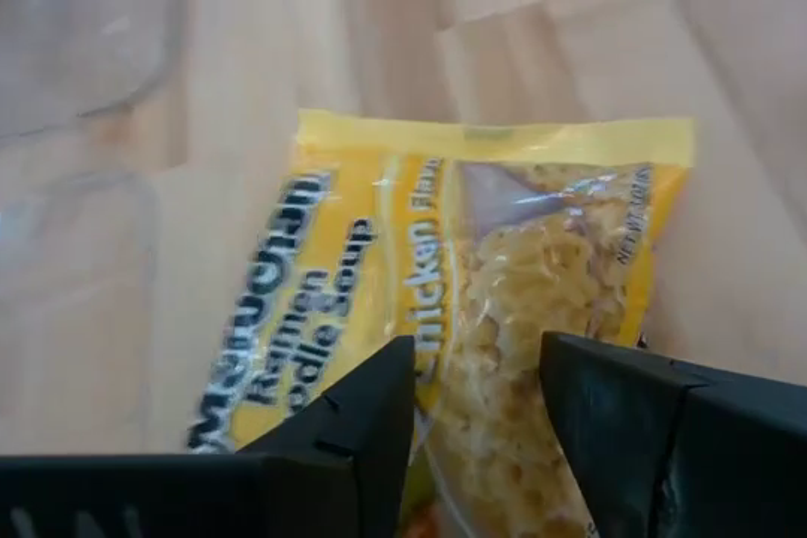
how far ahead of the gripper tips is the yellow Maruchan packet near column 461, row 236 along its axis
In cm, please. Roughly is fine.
3 cm.
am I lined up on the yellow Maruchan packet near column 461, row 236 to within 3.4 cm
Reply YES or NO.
YES.
